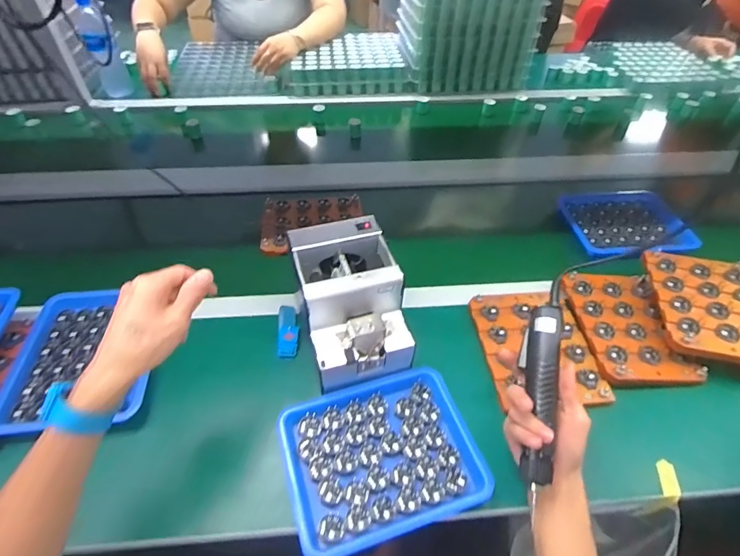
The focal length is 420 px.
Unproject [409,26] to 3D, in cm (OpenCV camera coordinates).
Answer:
(11.8, -74.9, 126.4)

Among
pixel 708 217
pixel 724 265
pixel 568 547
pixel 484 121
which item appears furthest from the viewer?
pixel 708 217

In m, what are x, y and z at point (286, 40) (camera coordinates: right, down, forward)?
(-0.240, -0.681, 1.218)

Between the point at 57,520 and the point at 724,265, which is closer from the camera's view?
the point at 57,520

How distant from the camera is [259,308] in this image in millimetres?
752

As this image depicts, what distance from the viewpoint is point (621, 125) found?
122.6 centimetres

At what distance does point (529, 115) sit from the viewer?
1.234 meters

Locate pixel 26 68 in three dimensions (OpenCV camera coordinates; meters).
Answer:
(-0.965, -0.588, 1.192)

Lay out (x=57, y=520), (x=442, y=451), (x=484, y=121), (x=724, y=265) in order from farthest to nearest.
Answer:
(x=484, y=121) > (x=724, y=265) > (x=442, y=451) > (x=57, y=520)

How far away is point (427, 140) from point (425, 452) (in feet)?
3.518

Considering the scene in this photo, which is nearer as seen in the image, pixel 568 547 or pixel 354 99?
pixel 568 547

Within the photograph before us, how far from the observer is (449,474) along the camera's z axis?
19.37 inches

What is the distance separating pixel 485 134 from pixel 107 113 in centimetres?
106.7

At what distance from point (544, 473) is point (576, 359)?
0.667 ft

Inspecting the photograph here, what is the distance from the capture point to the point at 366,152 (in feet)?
5.281

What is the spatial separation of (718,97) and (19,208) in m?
2.117

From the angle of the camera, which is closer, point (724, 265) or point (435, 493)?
point (435, 493)

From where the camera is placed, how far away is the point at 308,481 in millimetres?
487

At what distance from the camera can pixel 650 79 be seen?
1282 millimetres

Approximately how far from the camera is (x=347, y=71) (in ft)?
4.013

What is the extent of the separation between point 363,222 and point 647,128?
7.608 ft

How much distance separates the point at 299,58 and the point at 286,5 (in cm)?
37.2

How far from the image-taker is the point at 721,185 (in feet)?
5.372
